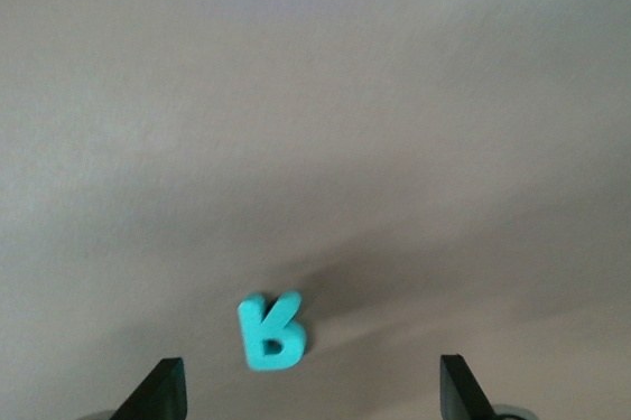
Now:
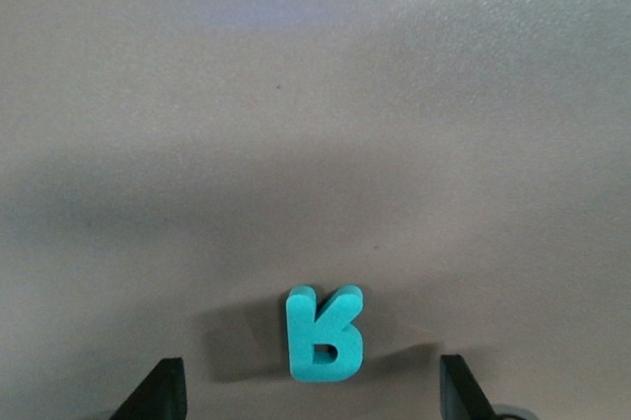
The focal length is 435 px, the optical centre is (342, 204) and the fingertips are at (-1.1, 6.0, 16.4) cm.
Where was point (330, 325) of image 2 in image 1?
[273, 324]
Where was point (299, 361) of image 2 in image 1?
[253, 354]
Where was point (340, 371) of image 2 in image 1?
[286, 360]
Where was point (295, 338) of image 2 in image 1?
[247, 337]
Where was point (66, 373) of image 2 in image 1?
[73, 374]
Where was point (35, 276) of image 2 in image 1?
[45, 301]
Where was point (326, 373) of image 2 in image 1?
[276, 362]
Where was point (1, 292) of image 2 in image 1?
[21, 315]
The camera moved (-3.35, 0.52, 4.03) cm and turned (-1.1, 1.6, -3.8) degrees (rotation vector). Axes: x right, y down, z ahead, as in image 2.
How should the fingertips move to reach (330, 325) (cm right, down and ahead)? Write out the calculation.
Match in image 1: (273, 324)
Lens distortion: small
With the camera's turn undone = (273, 324) rotated by (1.1, -1.6, 3.8) degrees = (253, 310)
Shift in x = 253 - 330 = -77 px
Pixels from centre = 253 - 342 = -89 px
Depth = (focal length * move right - pixels from centre * move ahead) / shift = (435 * (-3.35) - (-89) * 4.03) / (-77) = (-1457.25 - (-358.67)) / (-77) = -1098.58 / (-77) = 14.3 cm
Right of the camera = (x - centre x) * depth / focal length = (330 - 342) * 14.3 / 435 = -0.4 cm
Down from the camera = (y - centre y) * depth / focal length = (325 - 204) * 14.3 / 435 = 4.0 cm
From the fingertips = (right, down, depth) - fingertips = (-0.4, 4.0, 14.3) - (-1.1, 6.0, 16.4) = (0.7, -2.0, -2.1) cm
Between the fingers? no
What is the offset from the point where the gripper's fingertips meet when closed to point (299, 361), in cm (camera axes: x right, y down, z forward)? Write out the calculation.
Match in image 1: (253, 354)
Lens distortion: small
With the camera's turn undone = (253, 354) rotated by (1.1, -1.6, 3.8) degrees = (231, 339)
Shift in x = 231 - 299 = -68 px
Pixels from centre = 231 - 342 = -111 px
Depth = (focal length * move right - pixels from centre * move ahead) / shift = (435 * (-3.35) - (-111) * 4.03) / (-68) = (-1457.25 - (-447.33)) / (-68) = -1009.92 / (-68) = 14.9 cm
Right of the camera = (x - centre x) * depth / focal length = (299 - 342) * 14.9 / 435 = -1.5 cm
Down from the camera = (y - centre y) * depth / focal length = (361 - 204) * 14.9 / 435 = 5.4 cm
From the fingertips = (right, down, depth) - fingertips = (-1.5, 5.4, 14.9) - (-1.1, 6.0, 16.4) = (-0.4, -0.6, -1.5) cm
Between the fingers? yes
